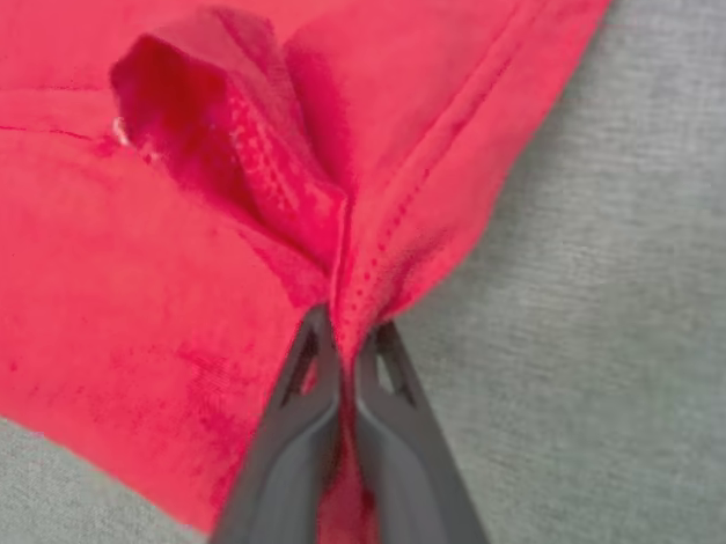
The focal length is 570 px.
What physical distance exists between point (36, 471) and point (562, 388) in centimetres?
17.8

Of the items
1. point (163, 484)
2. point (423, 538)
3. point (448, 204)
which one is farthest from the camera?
point (163, 484)

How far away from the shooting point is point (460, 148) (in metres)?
0.14

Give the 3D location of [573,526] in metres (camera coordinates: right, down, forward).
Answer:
(0.052, 0.063, 0.140)

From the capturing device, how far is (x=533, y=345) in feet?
0.47

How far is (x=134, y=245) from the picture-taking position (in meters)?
0.17

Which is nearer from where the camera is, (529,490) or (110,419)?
(529,490)

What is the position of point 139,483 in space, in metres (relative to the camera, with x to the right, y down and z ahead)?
(-0.069, 0.065, 0.170)

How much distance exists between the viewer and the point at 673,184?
0.454ft

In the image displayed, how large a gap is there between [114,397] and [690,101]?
0.586ft

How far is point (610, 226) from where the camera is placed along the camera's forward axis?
0.14 m

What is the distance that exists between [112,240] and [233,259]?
0.04 meters

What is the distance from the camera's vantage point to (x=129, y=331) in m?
0.17

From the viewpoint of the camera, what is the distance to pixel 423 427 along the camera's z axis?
0.08 metres

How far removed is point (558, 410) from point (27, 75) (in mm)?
203

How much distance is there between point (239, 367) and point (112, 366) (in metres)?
0.04

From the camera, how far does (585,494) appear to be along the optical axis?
139 mm

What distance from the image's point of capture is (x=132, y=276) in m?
0.17

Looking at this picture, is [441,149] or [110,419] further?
[110,419]

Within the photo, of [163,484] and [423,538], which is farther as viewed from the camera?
[163,484]

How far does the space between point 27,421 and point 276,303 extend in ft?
0.34

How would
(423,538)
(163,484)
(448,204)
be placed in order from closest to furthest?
1. (423,538)
2. (448,204)
3. (163,484)

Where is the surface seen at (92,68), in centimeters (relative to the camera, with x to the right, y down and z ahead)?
(-9.0, -6.8, 18.6)
